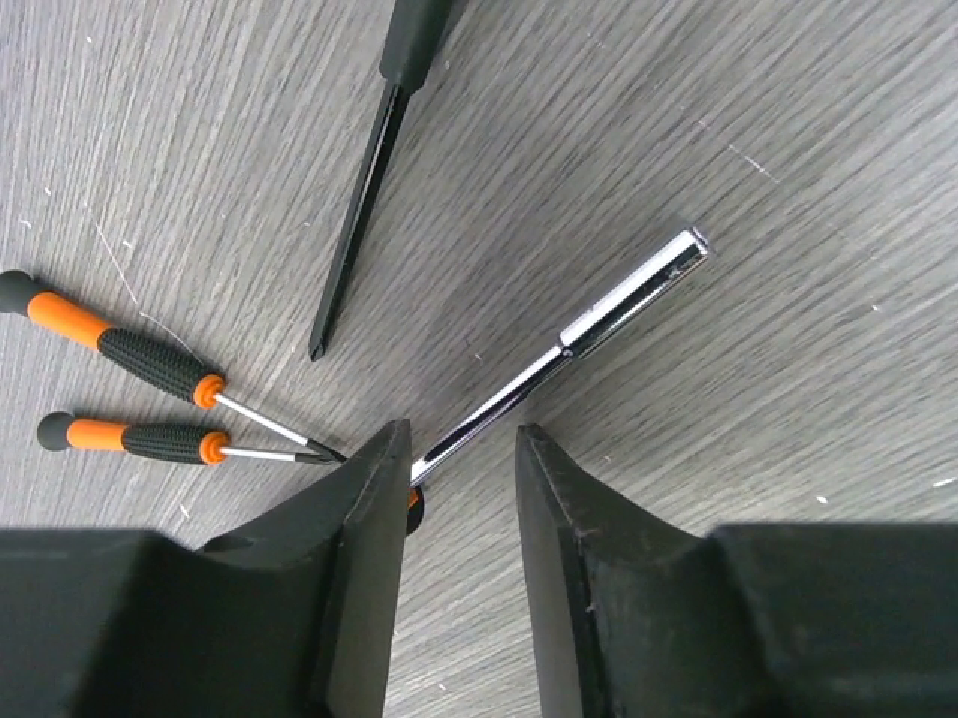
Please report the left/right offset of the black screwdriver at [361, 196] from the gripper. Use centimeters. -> Looks like 2.3cm to the left.
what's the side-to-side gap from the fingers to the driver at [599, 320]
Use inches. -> It comes to 1.2in to the right.
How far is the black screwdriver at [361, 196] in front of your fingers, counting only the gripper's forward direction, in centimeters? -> Roughly 3.3cm.
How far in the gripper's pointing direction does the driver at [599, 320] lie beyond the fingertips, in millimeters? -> Estimated 6mm.
